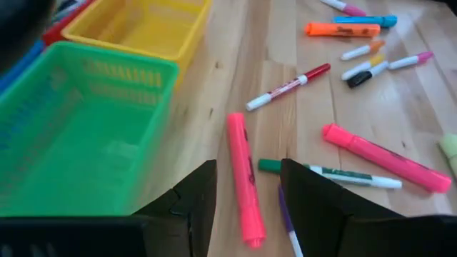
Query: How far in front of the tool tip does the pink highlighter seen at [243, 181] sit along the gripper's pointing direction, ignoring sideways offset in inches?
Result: 2.7
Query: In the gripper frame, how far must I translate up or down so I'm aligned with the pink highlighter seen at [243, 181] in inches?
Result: 2.0 down
